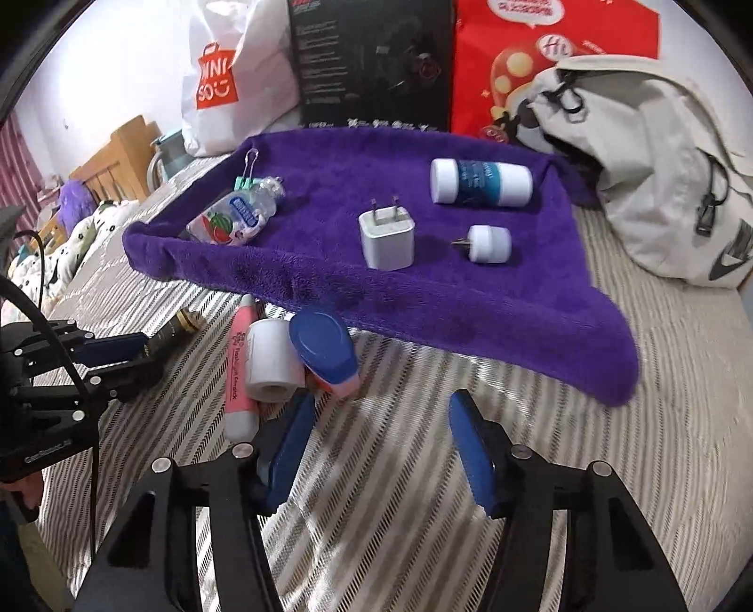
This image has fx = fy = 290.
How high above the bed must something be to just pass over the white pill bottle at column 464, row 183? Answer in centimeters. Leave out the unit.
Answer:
3.9
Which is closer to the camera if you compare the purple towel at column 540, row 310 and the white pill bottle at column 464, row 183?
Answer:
purple towel
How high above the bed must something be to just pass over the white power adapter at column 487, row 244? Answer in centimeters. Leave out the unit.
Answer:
2.7
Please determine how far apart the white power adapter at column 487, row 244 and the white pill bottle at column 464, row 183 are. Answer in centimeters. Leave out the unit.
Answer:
6.3
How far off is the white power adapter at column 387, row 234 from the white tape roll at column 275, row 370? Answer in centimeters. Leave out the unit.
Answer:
9.0
